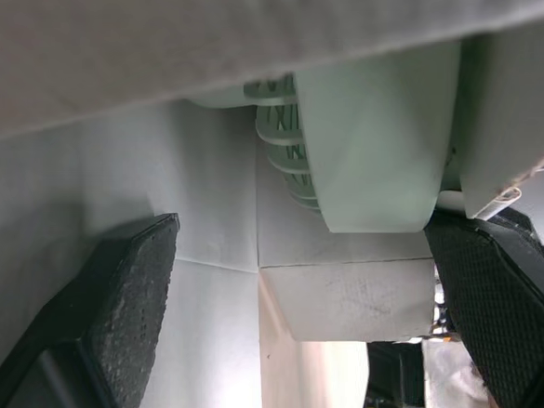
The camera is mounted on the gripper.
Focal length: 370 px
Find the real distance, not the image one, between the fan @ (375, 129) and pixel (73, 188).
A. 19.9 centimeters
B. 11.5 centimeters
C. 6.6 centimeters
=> C
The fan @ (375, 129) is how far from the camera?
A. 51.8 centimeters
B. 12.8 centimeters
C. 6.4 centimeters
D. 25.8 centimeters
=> C
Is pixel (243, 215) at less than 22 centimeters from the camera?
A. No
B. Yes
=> B
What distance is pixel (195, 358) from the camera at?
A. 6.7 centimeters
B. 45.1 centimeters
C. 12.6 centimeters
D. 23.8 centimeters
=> C
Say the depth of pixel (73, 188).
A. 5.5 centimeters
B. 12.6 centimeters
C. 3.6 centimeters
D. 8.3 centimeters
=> D
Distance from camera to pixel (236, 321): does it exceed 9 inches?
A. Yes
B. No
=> B
